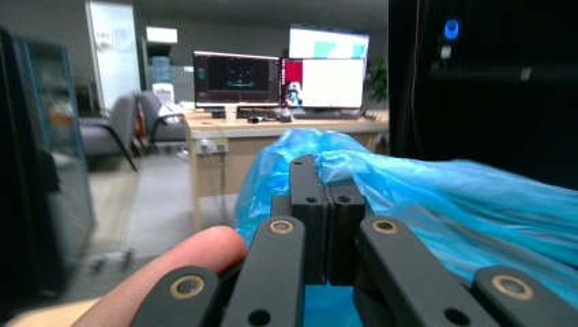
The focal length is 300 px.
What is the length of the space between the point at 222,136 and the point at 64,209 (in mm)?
819

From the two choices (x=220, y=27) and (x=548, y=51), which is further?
(x=220, y=27)

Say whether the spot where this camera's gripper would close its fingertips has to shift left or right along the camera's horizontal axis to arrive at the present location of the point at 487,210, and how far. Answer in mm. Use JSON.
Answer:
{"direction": "right", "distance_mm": 59}

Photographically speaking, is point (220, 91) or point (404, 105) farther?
point (220, 91)

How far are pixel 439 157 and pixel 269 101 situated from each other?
1200mm

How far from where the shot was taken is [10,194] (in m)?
1.01

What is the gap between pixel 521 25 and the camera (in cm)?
110.3

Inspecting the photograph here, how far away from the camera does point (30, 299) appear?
1113 millimetres

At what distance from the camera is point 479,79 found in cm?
121.4

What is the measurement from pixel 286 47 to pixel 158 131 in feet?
8.97

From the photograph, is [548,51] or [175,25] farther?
[175,25]

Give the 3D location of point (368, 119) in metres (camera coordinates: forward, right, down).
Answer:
(2.079, 0.561, -0.312)

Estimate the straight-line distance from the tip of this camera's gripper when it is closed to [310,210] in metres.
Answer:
0.03

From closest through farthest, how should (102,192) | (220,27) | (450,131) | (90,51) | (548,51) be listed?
(548,51) → (450,131) → (102,192) → (90,51) → (220,27)

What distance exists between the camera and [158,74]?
4.42 meters

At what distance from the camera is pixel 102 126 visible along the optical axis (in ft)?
9.45

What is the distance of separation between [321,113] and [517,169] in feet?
4.09

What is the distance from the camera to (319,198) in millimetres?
84

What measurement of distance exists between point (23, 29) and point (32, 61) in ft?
13.14

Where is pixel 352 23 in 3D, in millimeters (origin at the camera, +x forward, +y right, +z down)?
(5046, 1088, -2395)

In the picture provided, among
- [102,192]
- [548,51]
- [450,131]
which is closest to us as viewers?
[548,51]

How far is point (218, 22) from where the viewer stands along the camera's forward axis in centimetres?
482.2

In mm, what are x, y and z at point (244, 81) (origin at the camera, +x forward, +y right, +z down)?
(2044, -305, -570)

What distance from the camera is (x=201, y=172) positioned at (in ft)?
5.45

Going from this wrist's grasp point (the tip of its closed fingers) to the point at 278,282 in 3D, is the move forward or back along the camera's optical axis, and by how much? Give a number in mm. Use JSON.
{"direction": "back", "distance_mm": 59}

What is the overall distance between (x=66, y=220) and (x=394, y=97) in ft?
5.83

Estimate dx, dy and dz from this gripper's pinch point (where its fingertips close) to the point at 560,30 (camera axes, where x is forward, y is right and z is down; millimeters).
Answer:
(884, 912, -458)
